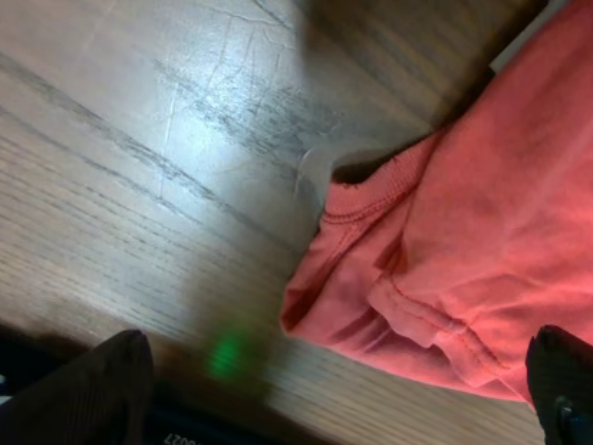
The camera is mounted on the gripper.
end effector advance needed to reach the red cloth at (587, 214) (meters):
0.074
the red cloth at (587, 214) horizontal side vs hand:
right
